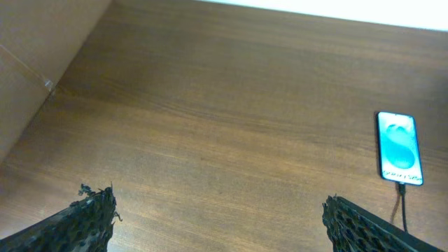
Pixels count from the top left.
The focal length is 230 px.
Prompt: the depth at the phone at pixel 400,164 in m? Number only.
Response: 0.462

Prompt: What's the phone at pixel 400,164's width in m? Number only.
Response: 0.083

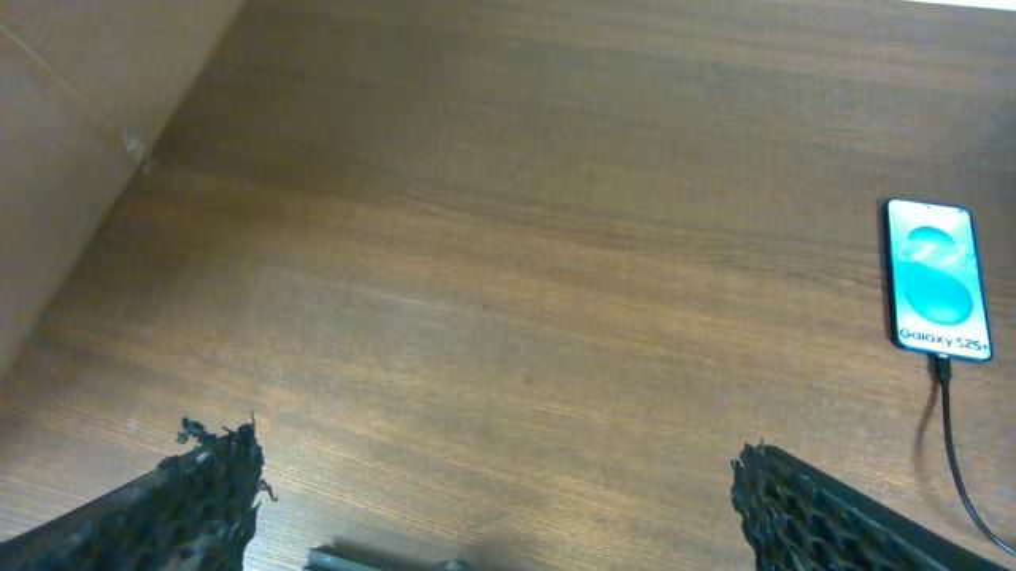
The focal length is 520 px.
Prompt: the depth at the phone at pixel 937,291 in m? Number only.
Response: 0.467

